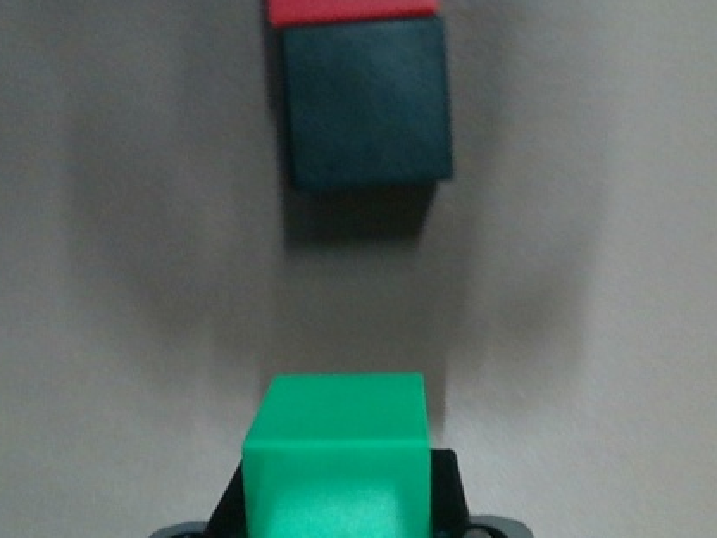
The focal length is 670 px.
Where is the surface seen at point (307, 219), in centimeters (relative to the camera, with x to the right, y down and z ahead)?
(-1.3, -1.3, 17.7)

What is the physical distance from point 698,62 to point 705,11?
0.014 m

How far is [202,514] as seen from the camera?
18.7cm

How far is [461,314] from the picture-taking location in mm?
178

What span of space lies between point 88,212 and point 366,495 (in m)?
0.106

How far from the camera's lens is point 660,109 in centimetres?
17.1

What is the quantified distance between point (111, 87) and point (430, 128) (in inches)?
3.47

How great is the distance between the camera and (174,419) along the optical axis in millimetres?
184

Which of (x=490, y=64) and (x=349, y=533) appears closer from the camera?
(x=349, y=533)

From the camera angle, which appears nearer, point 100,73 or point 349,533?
point 349,533

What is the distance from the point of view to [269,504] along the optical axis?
0.418 feet

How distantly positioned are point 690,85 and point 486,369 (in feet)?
0.305

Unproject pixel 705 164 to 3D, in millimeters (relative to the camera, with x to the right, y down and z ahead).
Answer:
(93, -28, 172)

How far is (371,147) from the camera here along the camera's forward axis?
0.460 feet

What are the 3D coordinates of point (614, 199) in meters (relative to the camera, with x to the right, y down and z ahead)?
(0.068, -0.019, 0.174)

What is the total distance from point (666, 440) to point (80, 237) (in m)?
0.168

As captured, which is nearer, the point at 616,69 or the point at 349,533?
the point at 349,533

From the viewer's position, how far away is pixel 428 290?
178 mm

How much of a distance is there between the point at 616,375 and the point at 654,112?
7.1 centimetres

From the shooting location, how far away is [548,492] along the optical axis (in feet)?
0.601

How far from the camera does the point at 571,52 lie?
0.557ft
